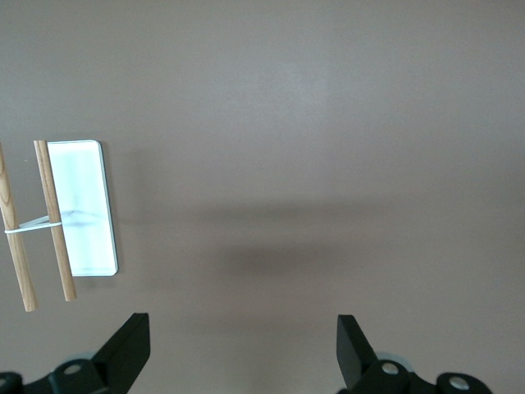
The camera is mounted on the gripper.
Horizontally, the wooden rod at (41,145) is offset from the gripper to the left.
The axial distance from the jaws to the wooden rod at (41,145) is 0.272 m.
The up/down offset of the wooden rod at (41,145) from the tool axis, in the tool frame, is 0.113 m up.
